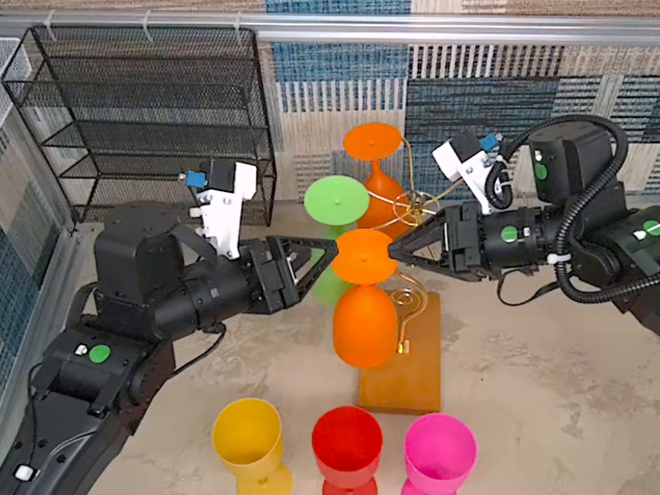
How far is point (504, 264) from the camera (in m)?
0.641
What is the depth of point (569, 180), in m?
0.574
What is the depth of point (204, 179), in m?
0.601
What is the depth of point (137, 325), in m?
0.525
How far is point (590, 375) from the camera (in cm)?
100.8
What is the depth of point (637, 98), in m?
1.116
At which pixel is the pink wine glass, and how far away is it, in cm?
(441, 451), 81.1 cm
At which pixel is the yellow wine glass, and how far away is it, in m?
(240, 437), 0.806 m
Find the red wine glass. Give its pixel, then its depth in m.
(347, 458), 0.750 m
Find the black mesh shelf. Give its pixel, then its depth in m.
(139, 111), 1.110 m
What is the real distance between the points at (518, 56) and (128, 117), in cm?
65.5
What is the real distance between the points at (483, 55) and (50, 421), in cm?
84.6
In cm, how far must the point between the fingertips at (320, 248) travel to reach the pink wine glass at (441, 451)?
31.4
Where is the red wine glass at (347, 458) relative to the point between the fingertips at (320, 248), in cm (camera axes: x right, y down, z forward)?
2.6, 23.6, 7.6
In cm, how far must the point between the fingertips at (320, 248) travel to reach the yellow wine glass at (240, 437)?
28.3
